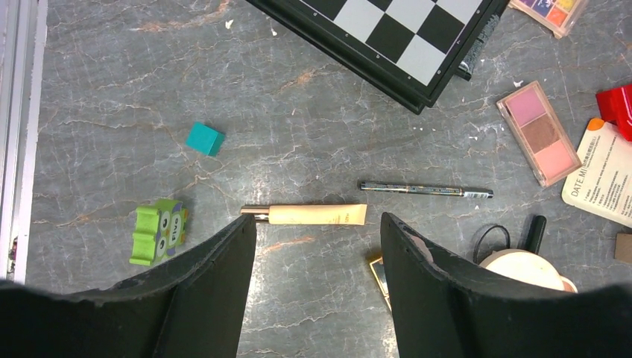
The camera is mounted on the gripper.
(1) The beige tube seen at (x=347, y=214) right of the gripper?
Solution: yes
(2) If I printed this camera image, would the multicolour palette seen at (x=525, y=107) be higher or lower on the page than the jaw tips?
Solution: higher
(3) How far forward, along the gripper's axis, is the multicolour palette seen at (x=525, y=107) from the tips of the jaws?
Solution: 193 millimetres
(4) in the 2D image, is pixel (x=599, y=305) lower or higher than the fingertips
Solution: lower
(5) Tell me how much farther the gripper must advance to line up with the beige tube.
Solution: 98 millimetres
